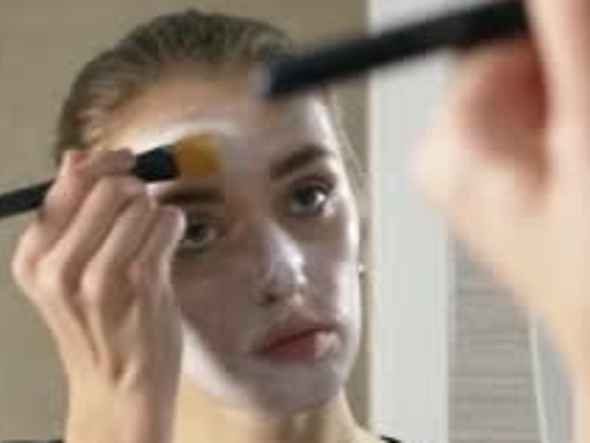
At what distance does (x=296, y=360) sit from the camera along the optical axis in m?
0.88

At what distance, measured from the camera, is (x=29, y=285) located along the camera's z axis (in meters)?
0.88

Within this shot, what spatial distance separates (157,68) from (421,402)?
0.18m

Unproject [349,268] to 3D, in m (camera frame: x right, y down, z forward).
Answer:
(0.02, 0.02, 0.88)

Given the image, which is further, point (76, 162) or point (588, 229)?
point (76, 162)

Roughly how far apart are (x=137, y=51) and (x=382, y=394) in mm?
180

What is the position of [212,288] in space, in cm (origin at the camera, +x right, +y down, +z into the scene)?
(-3, 3, 87)

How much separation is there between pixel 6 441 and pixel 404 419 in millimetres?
170

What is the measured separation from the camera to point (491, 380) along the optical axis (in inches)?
35.2

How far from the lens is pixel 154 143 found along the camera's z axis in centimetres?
87

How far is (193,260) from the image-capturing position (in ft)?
2.84

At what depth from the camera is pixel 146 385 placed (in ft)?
2.83

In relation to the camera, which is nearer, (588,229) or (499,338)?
(588,229)

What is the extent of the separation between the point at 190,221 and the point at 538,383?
170 millimetres

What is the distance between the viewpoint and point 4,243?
0.90 metres

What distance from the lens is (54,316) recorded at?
0.87 m

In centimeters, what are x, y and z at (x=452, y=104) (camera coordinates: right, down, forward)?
(4, -3, 56)

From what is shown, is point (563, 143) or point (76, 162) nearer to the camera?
point (563, 143)

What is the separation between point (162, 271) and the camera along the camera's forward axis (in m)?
0.86

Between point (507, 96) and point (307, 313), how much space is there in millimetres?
335

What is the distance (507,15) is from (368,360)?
13.7 inches
